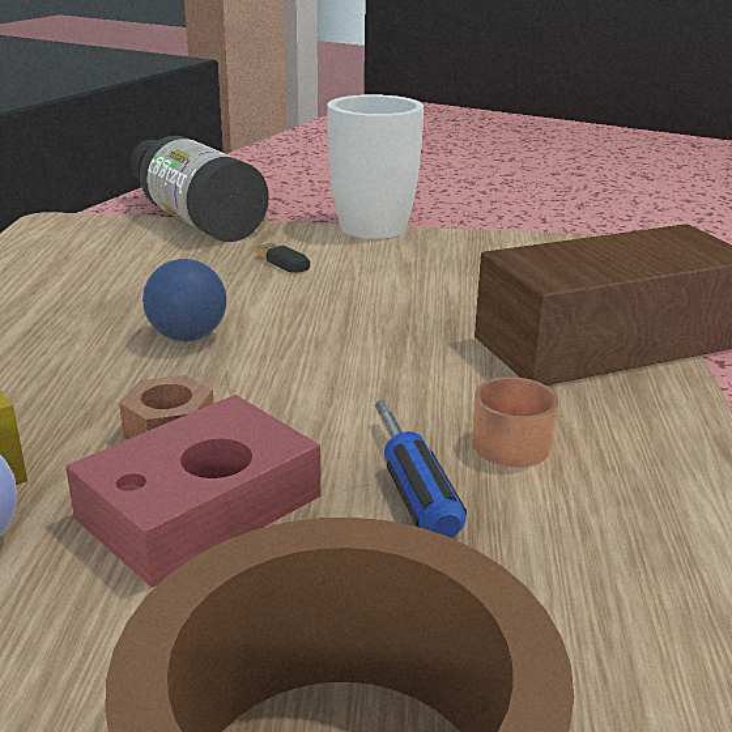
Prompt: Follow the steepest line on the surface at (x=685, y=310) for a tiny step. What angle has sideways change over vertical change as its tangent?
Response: About 0 deg.

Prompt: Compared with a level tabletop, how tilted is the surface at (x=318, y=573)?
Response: About 90 deg.

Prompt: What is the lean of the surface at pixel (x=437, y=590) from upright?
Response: About 0 deg.

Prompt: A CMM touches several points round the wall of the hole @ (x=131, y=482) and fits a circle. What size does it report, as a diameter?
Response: About 1.0 cm.

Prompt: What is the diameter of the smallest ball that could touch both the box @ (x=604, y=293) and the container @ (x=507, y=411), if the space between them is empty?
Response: About 3.3 cm.

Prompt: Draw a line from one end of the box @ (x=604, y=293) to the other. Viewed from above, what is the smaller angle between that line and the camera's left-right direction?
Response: About 22 deg.

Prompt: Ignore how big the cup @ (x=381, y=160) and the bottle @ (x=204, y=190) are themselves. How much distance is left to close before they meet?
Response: About 4.0 cm.

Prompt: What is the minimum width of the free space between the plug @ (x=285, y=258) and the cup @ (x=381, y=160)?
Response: About 5.3 cm.

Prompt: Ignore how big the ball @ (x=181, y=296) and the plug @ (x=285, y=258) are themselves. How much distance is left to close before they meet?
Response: About 7.6 cm.

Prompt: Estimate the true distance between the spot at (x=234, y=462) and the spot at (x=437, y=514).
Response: About 7.8 cm.

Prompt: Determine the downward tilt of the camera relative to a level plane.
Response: About 28 deg.

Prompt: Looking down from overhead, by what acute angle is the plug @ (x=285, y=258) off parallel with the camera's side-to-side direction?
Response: About 49 deg.

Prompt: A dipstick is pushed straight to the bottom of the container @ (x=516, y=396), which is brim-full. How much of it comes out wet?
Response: About 1.8 cm.

